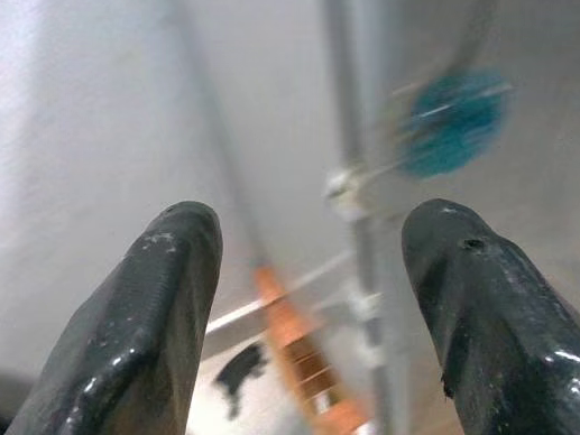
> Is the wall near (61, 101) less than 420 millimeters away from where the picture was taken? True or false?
false
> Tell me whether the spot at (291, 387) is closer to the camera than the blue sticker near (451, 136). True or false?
false
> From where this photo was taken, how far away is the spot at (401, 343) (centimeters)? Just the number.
37.4
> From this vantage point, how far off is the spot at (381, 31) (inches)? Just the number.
8.2
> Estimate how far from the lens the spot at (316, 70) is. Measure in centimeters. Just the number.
23.2
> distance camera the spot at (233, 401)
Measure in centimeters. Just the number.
93.8
